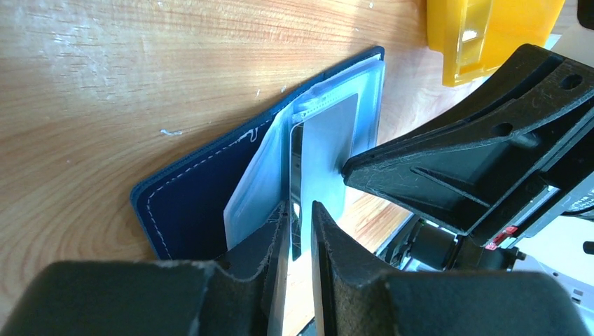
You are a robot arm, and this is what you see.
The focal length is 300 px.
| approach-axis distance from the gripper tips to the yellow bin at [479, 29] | 12 cm |
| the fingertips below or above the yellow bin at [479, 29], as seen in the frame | Below |
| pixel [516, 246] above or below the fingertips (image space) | Below |
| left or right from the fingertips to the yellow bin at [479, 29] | Right |
